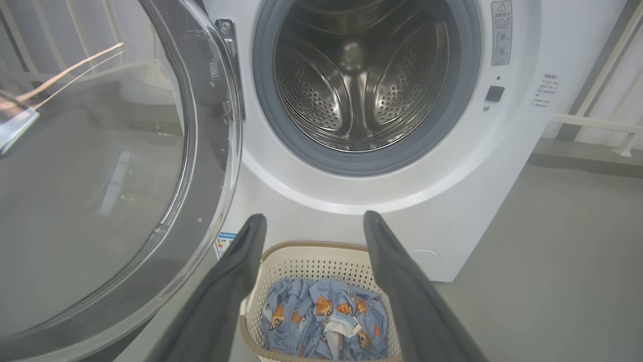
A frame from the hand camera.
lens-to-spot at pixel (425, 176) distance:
45 cm
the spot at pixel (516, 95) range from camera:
36 cm
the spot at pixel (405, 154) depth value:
43 cm
